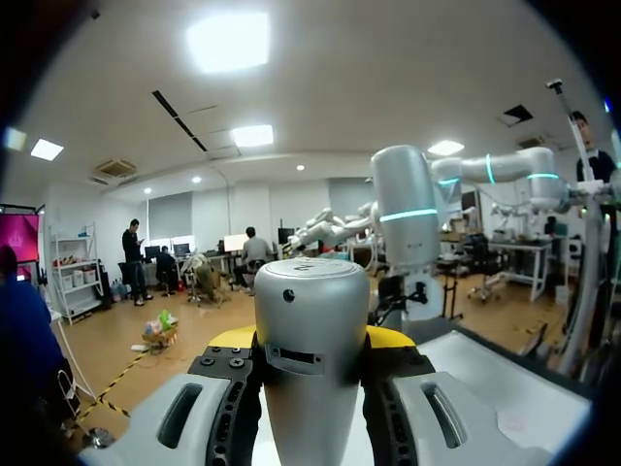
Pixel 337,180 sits 4.8 meters from the camera.
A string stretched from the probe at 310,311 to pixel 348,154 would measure 4.2 meters.
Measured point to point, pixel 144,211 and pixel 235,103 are 4.3 meters apart.
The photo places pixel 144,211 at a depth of 4.0 meters.
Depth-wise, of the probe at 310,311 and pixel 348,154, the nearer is the probe at 310,311.
